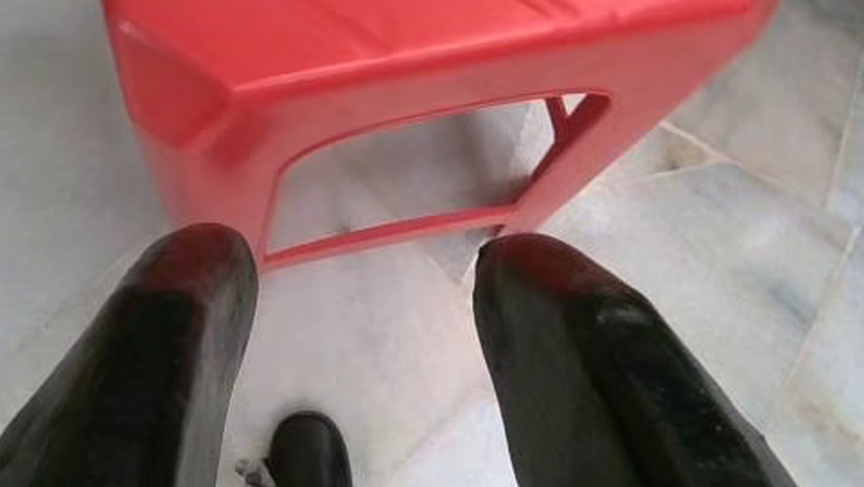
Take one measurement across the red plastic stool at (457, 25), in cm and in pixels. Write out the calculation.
Real size ≈ 23.8 cm
Opposite edges: (108, 25), (762, 25)
Apparent size = 762 - 108 = 654 px
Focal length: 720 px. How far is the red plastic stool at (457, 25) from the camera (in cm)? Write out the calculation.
Distance = focal length × real size / apparent size = 720 × 23.8 / 654 = 26.2 cm
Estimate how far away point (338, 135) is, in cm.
25.6
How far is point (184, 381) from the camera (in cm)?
6.5
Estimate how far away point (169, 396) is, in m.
0.063
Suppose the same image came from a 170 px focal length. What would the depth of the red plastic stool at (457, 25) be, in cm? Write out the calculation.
Distance = focal length × real size / apparent size = 170 × 23.8 / 654 = 6.2 cm
